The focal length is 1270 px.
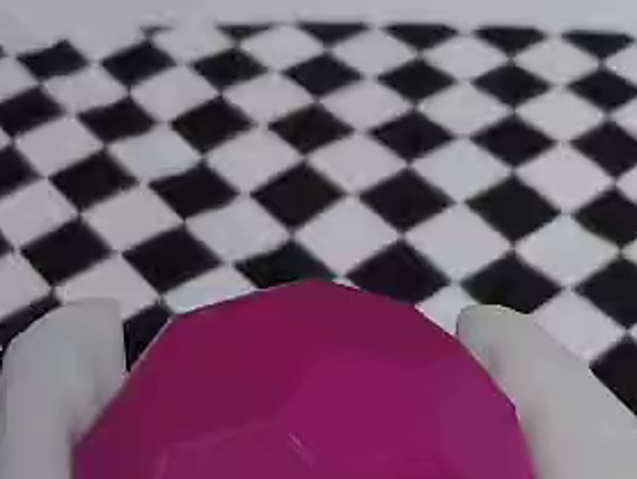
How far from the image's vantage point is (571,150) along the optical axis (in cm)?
35.6

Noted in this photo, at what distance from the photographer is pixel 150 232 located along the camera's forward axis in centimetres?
33.3

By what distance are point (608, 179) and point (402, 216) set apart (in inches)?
2.37

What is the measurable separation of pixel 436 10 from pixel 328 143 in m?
0.081

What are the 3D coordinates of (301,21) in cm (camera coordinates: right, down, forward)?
(-0.6, -7.1, 41.1)

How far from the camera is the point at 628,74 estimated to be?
38.5 cm

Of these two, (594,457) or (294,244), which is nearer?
(594,457)

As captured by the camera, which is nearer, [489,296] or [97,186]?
[489,296]

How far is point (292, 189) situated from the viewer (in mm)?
346

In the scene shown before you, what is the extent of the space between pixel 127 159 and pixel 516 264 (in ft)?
0.378

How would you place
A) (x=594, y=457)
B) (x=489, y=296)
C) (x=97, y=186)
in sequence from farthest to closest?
(x=97, y=186) → (x=489, y=296) → (x=594, y=457)

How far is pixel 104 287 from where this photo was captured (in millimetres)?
318

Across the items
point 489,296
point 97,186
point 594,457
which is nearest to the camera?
point 594,457

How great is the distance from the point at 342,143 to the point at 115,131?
6.7cm

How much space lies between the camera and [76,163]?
35.5 centimetres

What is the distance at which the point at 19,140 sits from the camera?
365mm

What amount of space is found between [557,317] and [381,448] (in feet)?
0.751

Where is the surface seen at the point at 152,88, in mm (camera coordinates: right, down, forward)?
(-51, -46, 383)

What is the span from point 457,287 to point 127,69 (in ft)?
0.452

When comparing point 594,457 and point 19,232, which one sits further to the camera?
point 19,232

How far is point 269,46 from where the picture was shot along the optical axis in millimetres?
399

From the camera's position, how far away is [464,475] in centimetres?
8.6

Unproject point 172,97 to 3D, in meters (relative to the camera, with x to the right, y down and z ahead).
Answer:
(-0.044, -0.043, 0.379)
